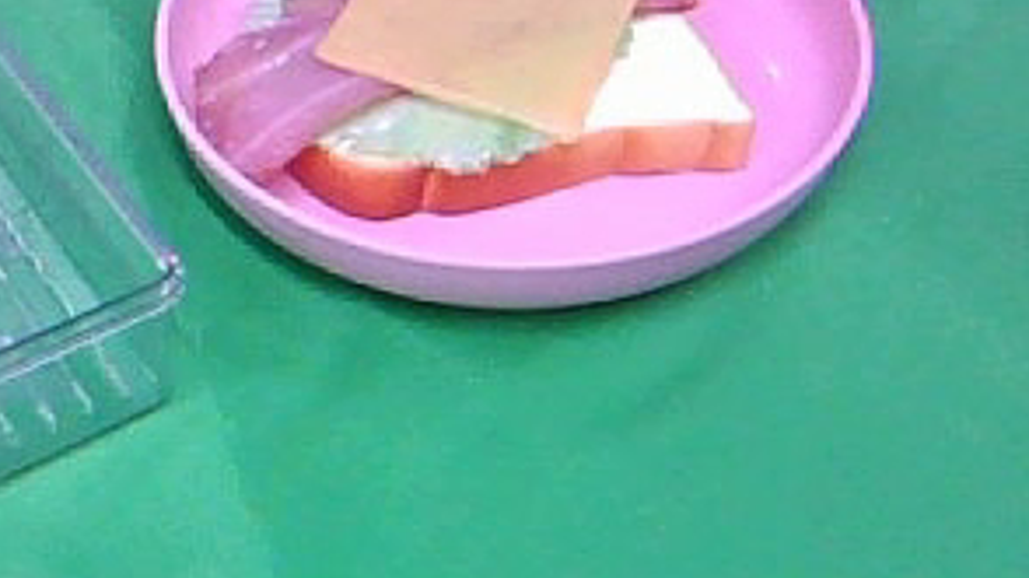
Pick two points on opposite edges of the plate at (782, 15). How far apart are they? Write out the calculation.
Real size ≈ 20.7 cm
Edges: (159, 63), (869, 63)
Apparent size = 869 - 159 = 710 px
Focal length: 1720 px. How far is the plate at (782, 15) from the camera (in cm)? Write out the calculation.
Distance from the camera = focal length · real size / apparent size = 1720 · 20.7 / 710 = 50.1 cm
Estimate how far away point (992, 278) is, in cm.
48.4
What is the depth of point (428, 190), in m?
0.496
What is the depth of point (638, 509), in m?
0.436
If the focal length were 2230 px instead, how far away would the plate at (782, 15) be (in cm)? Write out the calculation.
Distance from the camera = focal length · real size / apparent size = 2230 · 20.7 / 710 = 65.0 cm
